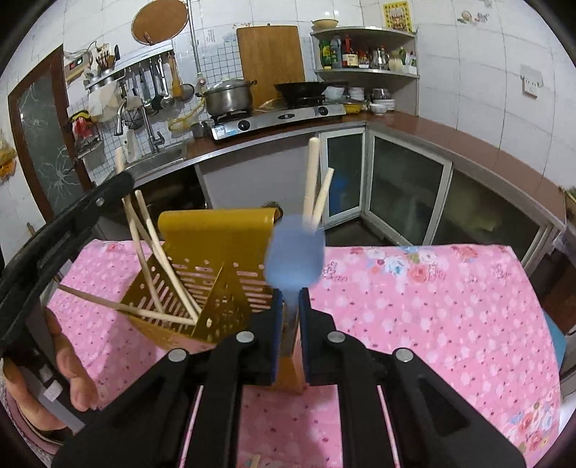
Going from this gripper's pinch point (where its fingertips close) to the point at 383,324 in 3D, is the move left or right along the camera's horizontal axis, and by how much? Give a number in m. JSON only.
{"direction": "right", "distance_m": 0.115}

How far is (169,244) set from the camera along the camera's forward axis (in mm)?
180

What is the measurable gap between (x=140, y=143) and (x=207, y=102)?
0.56 meters

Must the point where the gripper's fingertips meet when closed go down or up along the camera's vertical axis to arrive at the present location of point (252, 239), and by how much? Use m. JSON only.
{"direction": "up", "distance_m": 0.034}

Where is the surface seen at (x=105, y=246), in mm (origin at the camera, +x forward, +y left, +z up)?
(415, 460, -23)

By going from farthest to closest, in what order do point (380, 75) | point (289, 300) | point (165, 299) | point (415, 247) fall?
point (380, 75) → point (415, 247) → point (165, 299) → point (289, 300)

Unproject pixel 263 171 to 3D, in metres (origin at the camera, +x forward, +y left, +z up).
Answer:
(1.069, 0.125, 0.323)

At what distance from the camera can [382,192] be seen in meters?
1.21

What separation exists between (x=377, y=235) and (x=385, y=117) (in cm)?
76.8

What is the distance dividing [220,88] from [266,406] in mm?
1141

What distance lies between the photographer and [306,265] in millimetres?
120

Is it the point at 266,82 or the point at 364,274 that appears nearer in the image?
the point at 364,274

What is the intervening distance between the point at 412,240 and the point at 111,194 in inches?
50.30

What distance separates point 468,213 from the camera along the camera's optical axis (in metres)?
0.72

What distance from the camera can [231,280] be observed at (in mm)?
196

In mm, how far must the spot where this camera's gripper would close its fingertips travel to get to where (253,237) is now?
53

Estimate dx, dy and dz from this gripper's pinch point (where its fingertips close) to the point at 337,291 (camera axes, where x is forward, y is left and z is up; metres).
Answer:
(0.157, -0.064, -0.036)

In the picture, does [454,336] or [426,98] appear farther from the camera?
[426,98]

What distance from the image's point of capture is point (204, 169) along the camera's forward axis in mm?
907

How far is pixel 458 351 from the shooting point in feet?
0.61

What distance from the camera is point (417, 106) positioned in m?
1.18

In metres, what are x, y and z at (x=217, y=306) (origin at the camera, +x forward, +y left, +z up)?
(0.176, 0.061, -0.060)

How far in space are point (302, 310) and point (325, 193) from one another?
0.08 m

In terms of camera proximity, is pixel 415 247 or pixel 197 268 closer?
pixel 197 268

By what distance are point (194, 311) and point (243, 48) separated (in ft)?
4.96

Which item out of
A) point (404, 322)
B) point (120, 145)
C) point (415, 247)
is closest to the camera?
point (404, 322)

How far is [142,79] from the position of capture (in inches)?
32.68
